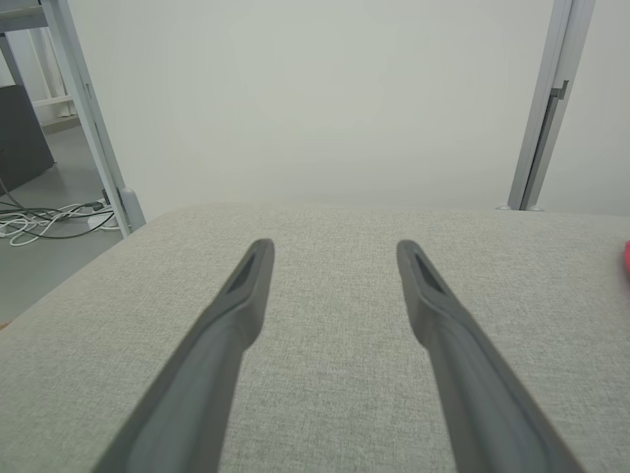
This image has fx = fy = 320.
Question: What's the depth to the surface at (149, 236), in millimeters?
Answer: 429 millimeters

Question: From where this photo was taken, how far away is the surface at (70, 427), in millimeters?
Answer: 207 millimeters

Question: Please determine whether the surface at (588, 376) is closer to the camera than the surface at (180, 96). Reply YES or NO.
Answer: YES

